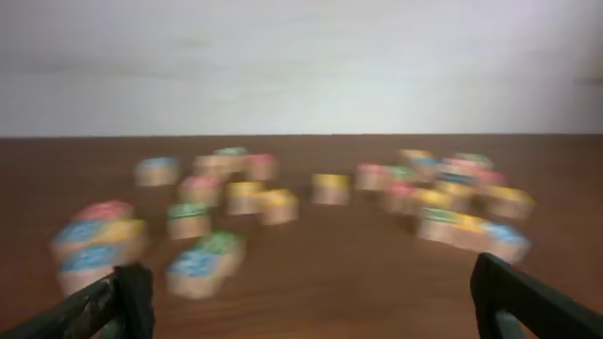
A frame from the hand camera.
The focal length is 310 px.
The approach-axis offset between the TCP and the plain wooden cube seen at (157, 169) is 323 millimetres.
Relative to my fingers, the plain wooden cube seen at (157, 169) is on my left.
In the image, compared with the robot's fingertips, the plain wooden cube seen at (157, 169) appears higher.
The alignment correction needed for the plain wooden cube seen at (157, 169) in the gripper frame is 207 millimetres to the left and 119 millimetres down.
